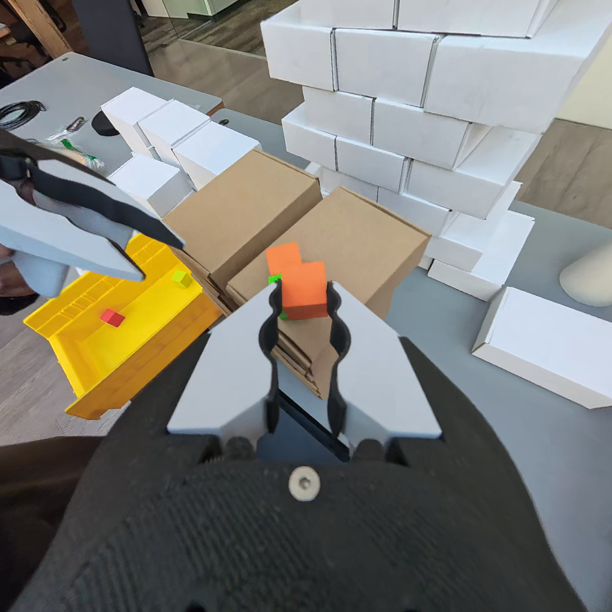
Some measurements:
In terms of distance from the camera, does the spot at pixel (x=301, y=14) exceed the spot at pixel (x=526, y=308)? no
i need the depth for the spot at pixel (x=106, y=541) ~43 millimeters
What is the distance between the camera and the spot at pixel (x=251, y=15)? ~3266 millimeters
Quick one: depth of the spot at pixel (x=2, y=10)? ~3012 millimeters
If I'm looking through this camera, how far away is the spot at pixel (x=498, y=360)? ~377 millimeters
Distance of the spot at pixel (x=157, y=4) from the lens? ~3664 millimeters
